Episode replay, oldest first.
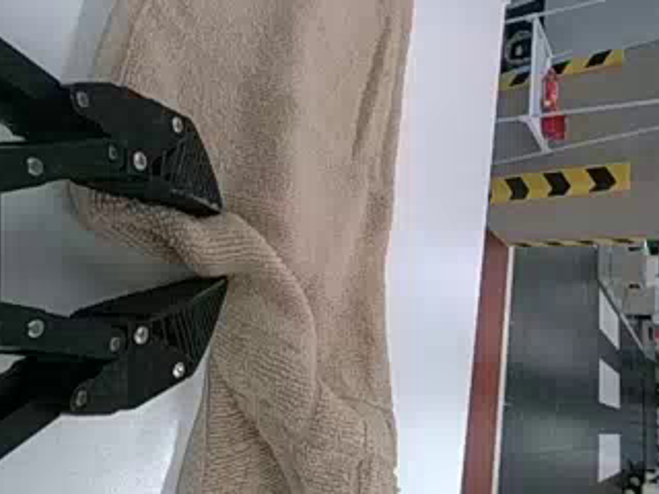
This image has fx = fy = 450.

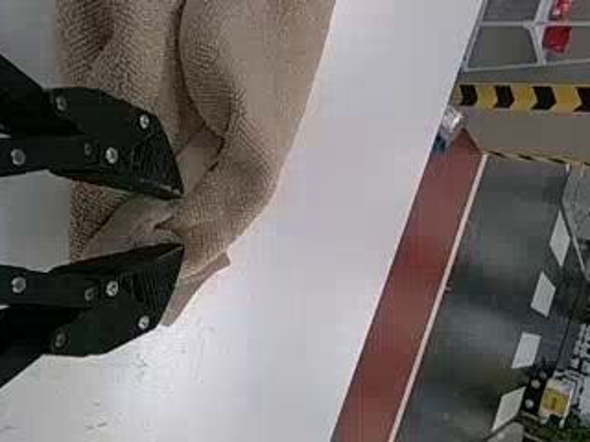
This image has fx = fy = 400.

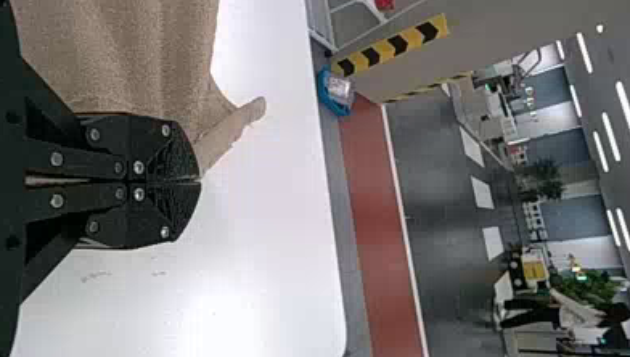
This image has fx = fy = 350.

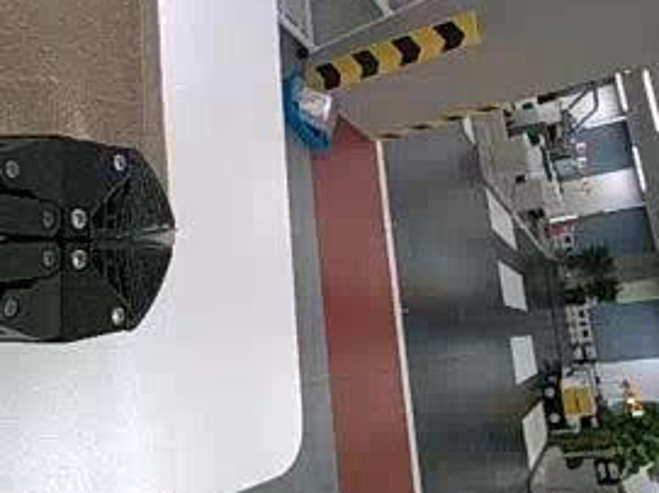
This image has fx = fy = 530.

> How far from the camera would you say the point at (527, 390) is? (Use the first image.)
Its depth is about 3.21 metres.
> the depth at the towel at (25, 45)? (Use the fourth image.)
The camera is 0.28 metres from the towel at (25, 45).
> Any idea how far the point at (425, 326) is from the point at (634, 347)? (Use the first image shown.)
It's about 10.66 metres.
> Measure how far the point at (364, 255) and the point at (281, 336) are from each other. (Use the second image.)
0.12 metres
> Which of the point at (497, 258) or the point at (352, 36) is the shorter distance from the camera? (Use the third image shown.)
The point at (352, 36), it seems.
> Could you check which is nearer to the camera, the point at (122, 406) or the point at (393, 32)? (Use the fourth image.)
The point at (122, 406) is closer to the camera.
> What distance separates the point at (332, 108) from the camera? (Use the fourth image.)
I'd estimate 2.25 metres.
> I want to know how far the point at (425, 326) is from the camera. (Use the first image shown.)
Its depth is about 0.37 metres.
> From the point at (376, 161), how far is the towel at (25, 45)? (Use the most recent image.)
I get 3.00 metres.
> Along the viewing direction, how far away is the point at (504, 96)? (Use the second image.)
The camera is 1.98 metres from the point at (504, 96).
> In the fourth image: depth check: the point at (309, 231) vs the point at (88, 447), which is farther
Farther: the point at (309, 231)
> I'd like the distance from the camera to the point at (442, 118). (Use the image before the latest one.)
5.36 metres or so.
